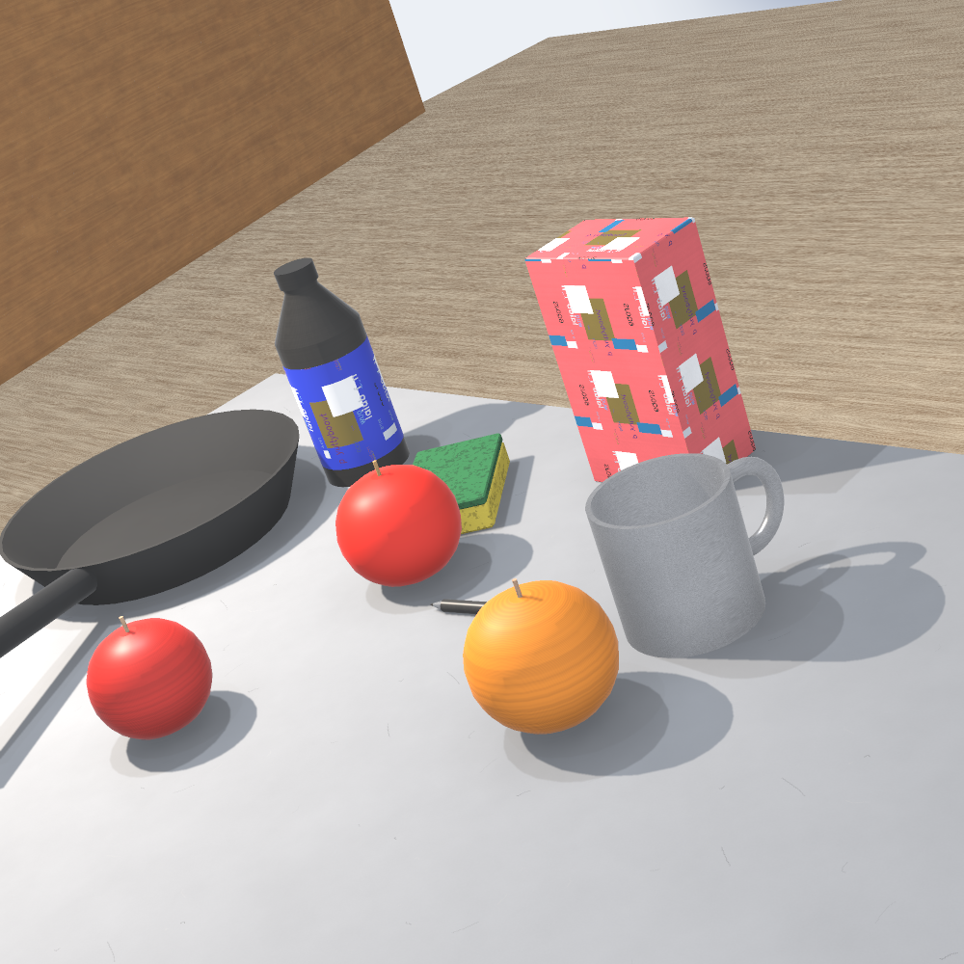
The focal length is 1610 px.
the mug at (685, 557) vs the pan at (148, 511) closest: The mug
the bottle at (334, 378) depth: 1.17 meters
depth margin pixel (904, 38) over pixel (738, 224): 1.14 meters
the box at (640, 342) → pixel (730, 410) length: 0.09 meters
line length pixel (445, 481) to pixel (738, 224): 3.11 meters
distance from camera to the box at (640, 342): 0.99 meters
